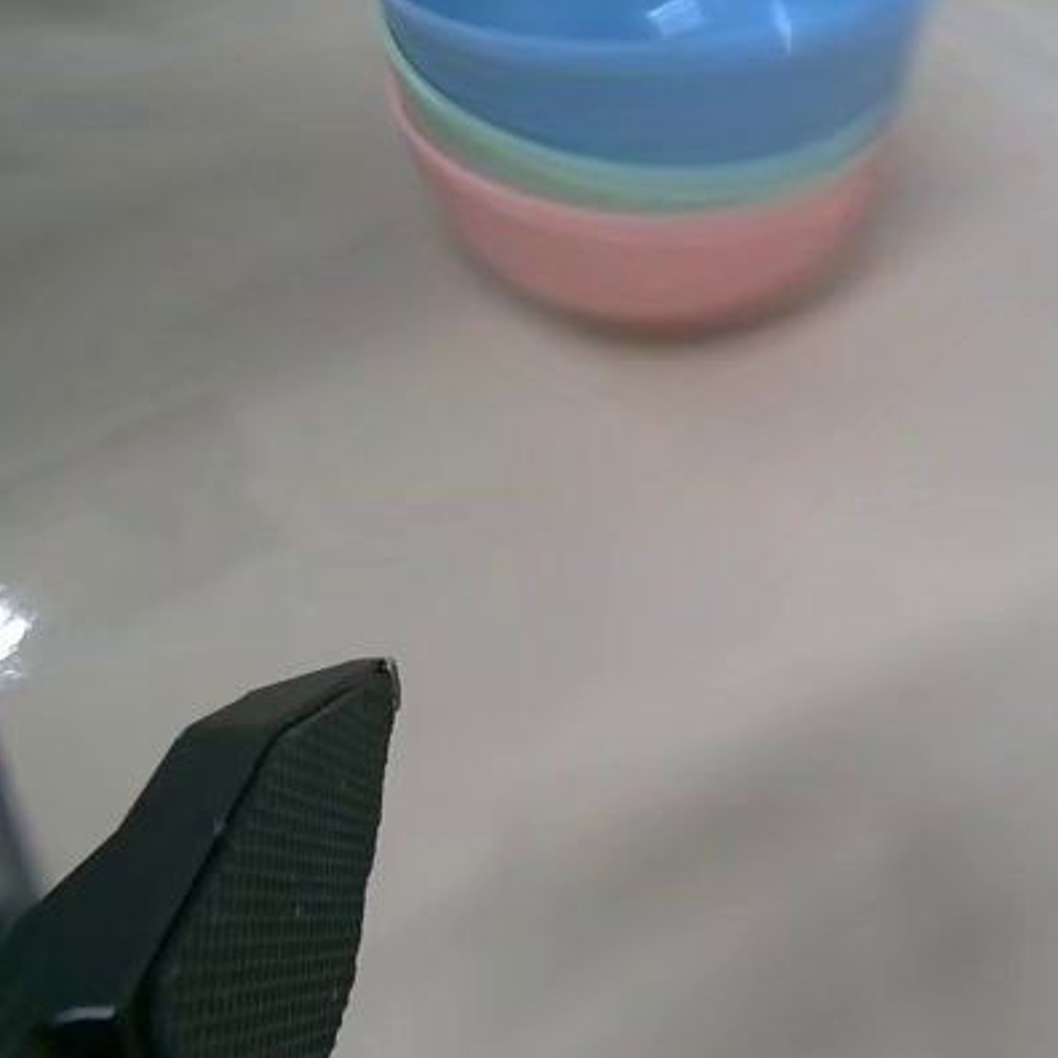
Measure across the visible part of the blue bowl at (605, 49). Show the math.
Physical span ≈ 10.8 cm
Opposite edges: (404, 49), (909, 49)
Apparent span = 909 - 404 = 505 px
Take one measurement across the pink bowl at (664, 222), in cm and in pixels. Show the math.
Physical span ≈ 9.9 cm
Opposite edges: (442, 201), (846, 241)
Apparent span = sqrt((846 - 442)^2 + (241 - 201)^2) = 406 px
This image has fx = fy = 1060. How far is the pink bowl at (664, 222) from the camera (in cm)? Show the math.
Depth = focal length * physical span / apparent span = 1060 * 9.9 / 406 = 25.8 cm
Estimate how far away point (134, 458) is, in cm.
25.6
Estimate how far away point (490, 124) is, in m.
0.22
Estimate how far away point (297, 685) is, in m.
0.09
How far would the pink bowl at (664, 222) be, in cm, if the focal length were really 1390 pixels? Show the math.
Depth = focal length * physical span / apparent span = 1390 * 9.9 / 406 = 33.9 cm
